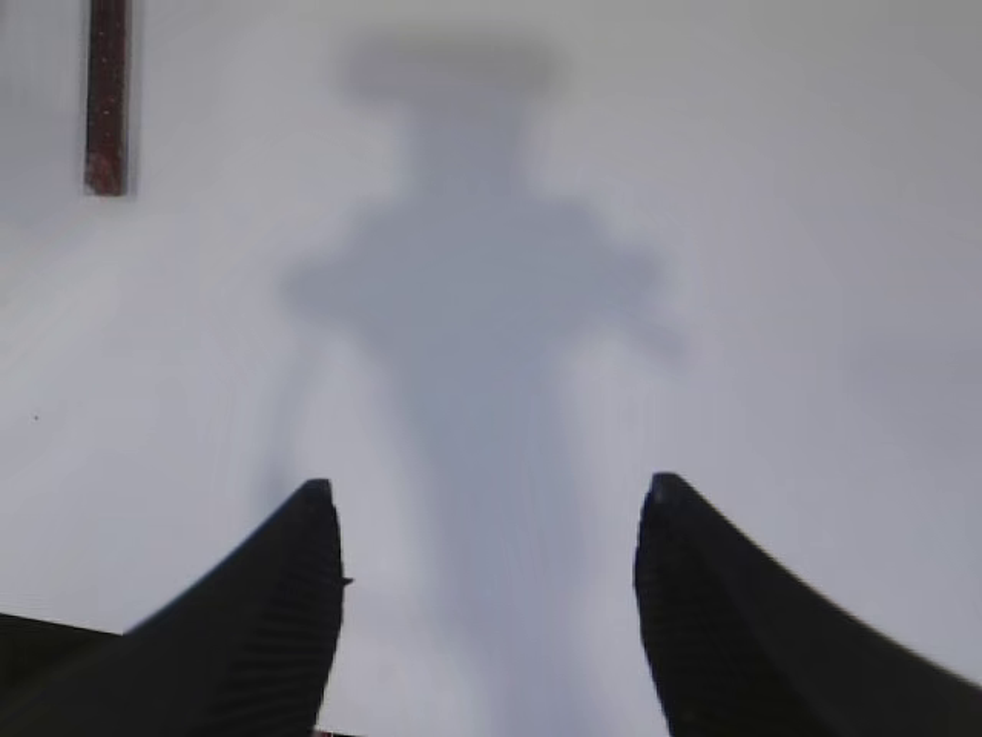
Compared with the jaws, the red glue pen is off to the left.
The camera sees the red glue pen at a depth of 32.3 centimeters.
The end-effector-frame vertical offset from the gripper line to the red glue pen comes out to 3.5 centimeters up.
